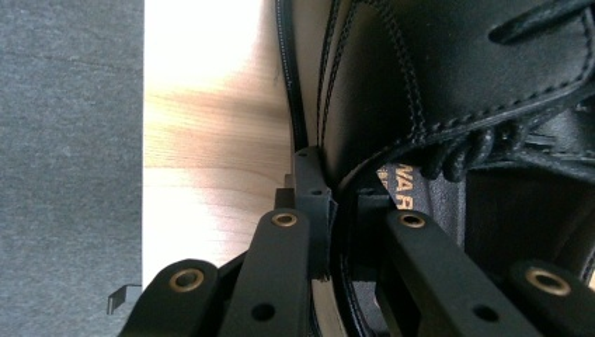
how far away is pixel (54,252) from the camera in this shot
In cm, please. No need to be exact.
Approximately 83 centimeters
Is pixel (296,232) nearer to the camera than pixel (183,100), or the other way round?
Pixel (296,232)
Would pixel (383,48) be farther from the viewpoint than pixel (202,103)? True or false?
False
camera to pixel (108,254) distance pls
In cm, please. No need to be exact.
Approximately 86 centimeters
